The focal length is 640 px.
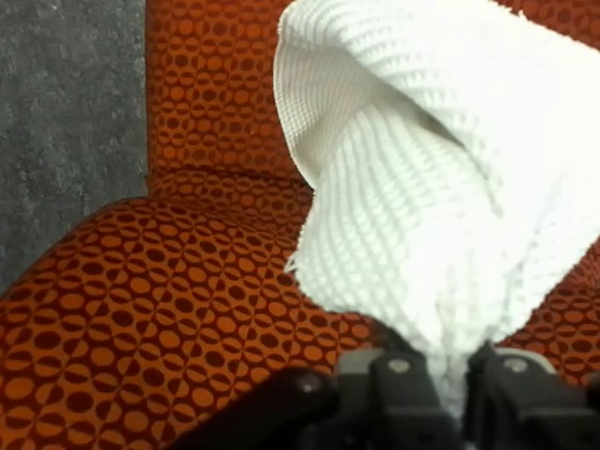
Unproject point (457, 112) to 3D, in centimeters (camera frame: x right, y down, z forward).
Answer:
(3.6, -2.6, 14.9)

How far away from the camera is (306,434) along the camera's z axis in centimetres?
11.1

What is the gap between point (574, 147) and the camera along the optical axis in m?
0.149

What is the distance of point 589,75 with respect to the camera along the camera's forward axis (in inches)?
6.06

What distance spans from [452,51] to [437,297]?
0.189 feet

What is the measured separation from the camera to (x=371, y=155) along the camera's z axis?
0.539ft

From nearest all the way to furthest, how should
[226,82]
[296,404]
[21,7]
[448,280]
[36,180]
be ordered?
[296,404], [448,280], [226,82], [21,7], [36,180]

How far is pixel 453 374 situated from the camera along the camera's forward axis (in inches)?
5.40

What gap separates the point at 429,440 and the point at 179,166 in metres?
0.572

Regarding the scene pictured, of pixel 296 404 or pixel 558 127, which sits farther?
pixel 558 127

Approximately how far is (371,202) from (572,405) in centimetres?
6.8

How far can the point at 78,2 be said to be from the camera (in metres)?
1.108

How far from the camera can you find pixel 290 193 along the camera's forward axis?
2.048 ft

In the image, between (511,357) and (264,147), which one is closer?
(511,357)

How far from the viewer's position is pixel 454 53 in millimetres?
151

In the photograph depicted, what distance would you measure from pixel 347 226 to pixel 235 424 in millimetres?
66

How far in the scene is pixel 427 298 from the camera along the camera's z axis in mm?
143

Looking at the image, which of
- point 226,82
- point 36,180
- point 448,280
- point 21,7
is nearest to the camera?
point 448,280

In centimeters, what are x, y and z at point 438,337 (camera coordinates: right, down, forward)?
(3.1, 2.5, 14.2)

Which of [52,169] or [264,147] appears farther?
[52,169]

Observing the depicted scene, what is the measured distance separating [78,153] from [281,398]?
3.892 feet

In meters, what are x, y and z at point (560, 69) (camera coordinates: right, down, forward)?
(0.061, -0.037, 0.153)

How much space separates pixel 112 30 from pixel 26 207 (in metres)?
0.400
